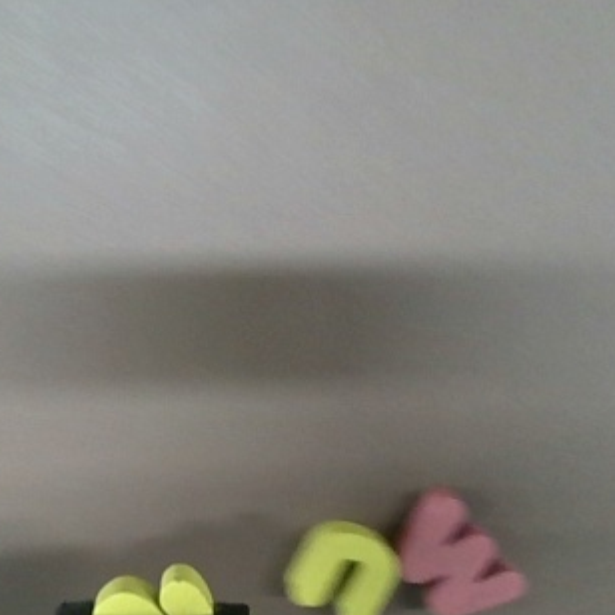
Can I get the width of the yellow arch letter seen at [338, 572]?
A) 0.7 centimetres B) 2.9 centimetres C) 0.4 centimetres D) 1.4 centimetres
B
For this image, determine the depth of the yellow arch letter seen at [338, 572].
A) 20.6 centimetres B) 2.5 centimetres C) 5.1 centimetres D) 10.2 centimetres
A
